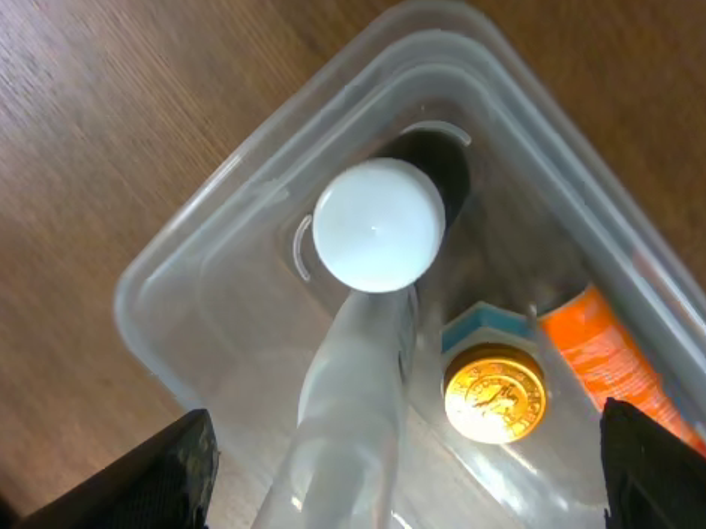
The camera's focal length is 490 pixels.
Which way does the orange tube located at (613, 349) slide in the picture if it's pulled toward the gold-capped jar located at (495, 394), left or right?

Left

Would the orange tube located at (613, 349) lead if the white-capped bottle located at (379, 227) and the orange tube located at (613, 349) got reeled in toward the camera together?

No

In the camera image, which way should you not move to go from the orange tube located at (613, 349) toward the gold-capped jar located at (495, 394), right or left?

Right

